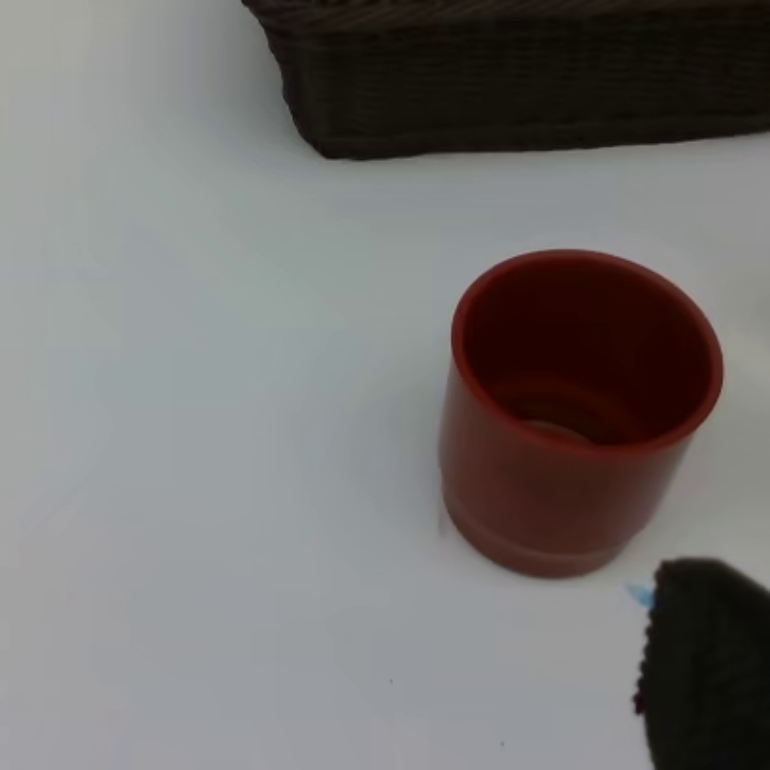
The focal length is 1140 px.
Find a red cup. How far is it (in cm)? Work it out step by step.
Pixel: (584, 401)
Edge pixels: (564, 575), (596, 254)
Size in pixels = √((596 - 564)² + (575 - 254)²) = 323 px
Physical size ≈ 11.4 cm
Depth = focal length × physical size / size in pixels = 1140 × 11.4 / 323 = 40.2 cm
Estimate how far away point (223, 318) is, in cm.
49.3
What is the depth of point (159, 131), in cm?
57.2
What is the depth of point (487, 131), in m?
0.55
